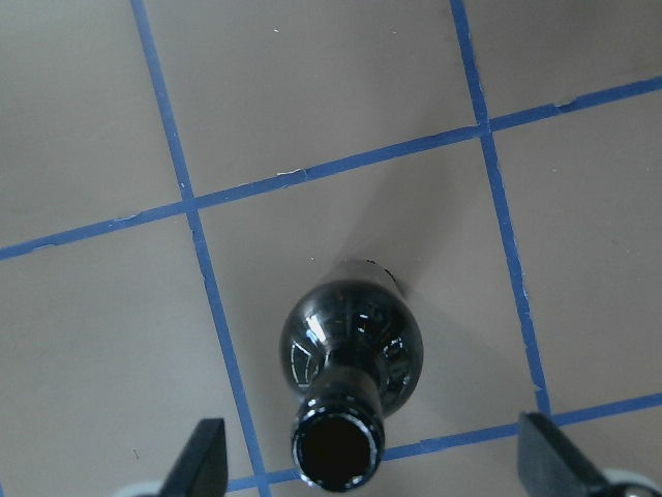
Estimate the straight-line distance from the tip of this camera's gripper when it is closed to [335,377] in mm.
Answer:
20

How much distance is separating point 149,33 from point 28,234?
0.643 ft

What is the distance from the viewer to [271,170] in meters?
0.38

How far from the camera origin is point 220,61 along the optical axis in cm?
37.8

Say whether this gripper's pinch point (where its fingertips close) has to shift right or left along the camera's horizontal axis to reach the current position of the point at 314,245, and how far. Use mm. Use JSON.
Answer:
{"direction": "left", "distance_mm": 29}

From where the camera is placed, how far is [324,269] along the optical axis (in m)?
0.39

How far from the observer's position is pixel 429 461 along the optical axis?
0.39m

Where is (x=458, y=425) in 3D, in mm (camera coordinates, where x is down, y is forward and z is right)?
(146, 388, 99)

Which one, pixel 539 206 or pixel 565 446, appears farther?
pixel 539 206

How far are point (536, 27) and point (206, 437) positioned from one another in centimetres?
36.4

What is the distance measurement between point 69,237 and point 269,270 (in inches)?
6.76

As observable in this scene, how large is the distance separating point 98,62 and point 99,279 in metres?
0.18

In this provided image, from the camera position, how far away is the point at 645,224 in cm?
36.3

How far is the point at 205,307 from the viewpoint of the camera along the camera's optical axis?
1.300ft

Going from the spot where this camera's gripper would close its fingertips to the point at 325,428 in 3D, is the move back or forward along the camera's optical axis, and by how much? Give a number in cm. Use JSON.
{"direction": "back", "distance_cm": 1.9}

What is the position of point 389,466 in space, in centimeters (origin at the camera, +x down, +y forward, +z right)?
(18.3, 39.6, 4.3)

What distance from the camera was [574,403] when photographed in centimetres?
37.9

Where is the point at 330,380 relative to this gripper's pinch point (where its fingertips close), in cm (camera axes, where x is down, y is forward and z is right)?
(-1.3, 0.6, -1.3)

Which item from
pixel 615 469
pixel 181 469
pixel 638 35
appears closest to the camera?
pixel 181 469

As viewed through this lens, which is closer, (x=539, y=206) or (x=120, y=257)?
(x=539, y=206)

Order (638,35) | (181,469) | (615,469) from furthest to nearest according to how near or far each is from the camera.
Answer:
1. (615,469)
2. (638,35)
3. (181,469)

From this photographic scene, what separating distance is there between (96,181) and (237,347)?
0.18m

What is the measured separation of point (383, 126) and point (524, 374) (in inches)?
8.89

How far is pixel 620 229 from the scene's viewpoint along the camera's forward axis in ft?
1.20

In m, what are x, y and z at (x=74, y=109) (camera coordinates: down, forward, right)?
(-0.112, 0.390, -0.215)

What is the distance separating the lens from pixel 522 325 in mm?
377

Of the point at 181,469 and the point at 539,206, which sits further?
the point at 539,206
